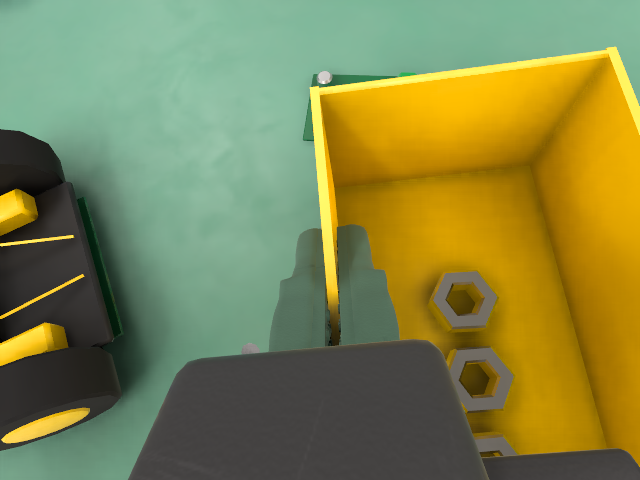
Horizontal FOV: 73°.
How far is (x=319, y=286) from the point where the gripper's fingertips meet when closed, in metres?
0.045

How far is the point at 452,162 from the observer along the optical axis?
19.7 centimetres

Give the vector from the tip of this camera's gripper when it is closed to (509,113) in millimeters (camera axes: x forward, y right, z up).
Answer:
(-4, 67, 51)

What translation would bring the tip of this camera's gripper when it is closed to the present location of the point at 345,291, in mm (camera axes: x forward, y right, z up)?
(-47, 2, -12)

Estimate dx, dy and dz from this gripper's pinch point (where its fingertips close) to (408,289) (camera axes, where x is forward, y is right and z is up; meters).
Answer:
(0.024, 0.034, -0.020)

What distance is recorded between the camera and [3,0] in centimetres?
34.3

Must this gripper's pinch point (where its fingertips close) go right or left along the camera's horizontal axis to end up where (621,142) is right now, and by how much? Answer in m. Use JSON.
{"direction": "right", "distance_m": 0.090}

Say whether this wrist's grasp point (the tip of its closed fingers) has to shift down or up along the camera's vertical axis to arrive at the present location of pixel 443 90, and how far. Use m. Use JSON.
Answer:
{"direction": "up", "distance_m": 0.054}

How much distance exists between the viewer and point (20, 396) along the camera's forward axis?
173 millimetres

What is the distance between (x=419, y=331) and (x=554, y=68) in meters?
0.111

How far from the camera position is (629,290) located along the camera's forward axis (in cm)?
14.1

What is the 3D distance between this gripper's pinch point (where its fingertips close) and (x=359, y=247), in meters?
0.025

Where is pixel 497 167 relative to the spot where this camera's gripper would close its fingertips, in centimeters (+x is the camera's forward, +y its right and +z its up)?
(3.7, 7.9, 3.7)

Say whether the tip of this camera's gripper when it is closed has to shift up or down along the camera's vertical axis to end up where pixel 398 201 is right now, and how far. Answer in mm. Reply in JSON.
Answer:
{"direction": "up", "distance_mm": 21}

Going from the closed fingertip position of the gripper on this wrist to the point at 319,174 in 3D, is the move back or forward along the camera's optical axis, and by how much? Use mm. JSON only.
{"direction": "back", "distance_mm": 34}

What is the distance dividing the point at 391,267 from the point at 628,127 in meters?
0.101

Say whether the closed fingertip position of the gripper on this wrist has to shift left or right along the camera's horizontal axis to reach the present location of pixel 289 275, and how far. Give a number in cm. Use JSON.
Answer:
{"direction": "left", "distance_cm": 2.3}

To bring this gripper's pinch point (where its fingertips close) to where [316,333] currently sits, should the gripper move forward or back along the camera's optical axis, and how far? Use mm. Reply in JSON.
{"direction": "back", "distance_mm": 63}

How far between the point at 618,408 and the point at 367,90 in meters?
0.144

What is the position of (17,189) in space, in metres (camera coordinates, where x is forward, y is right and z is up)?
(0.233, -0.164, 0.027)
